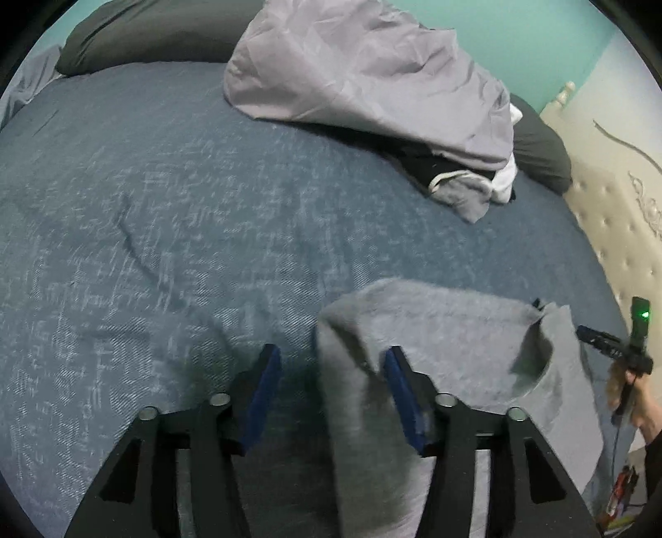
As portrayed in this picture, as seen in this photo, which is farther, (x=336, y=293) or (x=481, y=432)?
(x=336, y=293)

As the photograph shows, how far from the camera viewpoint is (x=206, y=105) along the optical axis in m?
0.25

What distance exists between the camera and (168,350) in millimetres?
117

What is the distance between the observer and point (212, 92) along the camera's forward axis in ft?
0.91

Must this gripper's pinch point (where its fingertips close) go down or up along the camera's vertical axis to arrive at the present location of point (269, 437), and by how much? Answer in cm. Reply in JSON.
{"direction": "down", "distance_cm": 4.8}

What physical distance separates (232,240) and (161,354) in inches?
3.61

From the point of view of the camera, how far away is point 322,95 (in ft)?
0.75

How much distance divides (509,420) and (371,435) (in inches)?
3.23

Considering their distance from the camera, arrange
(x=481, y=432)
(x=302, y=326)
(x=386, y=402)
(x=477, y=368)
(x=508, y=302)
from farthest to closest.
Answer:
(x=508, y=302), (x=477, y=368), (x=302, y=326), (x=386, y=402), (x=481, y=432)

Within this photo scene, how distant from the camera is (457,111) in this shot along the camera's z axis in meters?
0.30

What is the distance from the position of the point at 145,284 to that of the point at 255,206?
4.11 inches

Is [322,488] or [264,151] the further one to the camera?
[264,151]

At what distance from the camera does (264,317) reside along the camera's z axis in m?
0.15

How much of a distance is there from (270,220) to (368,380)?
0.441 ft

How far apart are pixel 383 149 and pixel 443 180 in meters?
0.09

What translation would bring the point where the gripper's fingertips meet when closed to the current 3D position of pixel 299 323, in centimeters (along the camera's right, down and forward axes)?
(-2.0, -0.9, 2.6)

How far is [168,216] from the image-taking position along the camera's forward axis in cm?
15.9

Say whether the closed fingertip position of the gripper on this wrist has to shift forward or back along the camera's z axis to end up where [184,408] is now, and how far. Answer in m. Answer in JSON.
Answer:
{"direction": "back", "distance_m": 0.025}

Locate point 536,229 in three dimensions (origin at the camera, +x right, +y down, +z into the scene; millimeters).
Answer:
(486, -124, 454)

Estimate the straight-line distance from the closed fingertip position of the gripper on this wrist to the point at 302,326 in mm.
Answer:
32

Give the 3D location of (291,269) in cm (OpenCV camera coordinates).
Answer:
(-2.8, -0.8, 17.4)

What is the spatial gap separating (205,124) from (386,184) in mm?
225

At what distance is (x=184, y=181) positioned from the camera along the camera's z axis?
180mm

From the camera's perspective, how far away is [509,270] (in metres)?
0.29

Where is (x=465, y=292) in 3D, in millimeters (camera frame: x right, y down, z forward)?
(117, 10, 202)

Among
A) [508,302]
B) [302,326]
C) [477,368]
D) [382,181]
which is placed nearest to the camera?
[302,326]

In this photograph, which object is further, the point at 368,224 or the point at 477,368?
the point at 368,224
